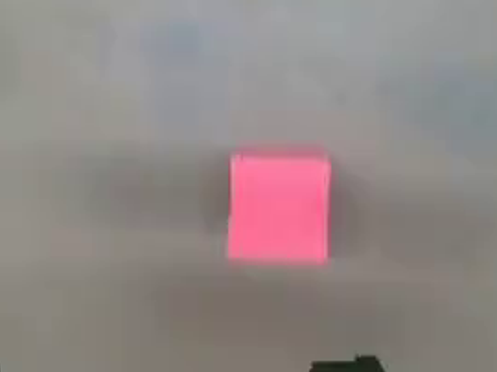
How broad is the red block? 0.057 metres
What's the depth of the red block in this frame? 0.422 metres
